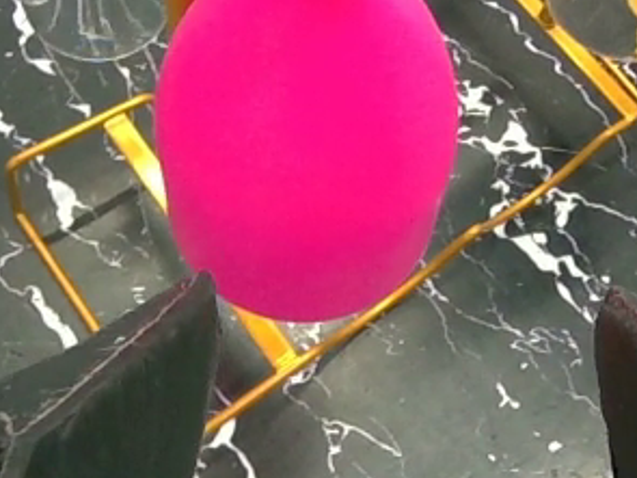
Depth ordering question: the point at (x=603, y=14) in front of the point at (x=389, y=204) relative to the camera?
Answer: no
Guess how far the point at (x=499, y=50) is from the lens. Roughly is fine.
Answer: 504 millimetres
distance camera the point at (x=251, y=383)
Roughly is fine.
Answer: 416 millimetres
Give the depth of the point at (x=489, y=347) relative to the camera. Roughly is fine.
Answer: 437 millimetres
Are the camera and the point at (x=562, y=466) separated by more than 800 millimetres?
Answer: no
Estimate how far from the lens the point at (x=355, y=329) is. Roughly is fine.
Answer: 426 millimetres
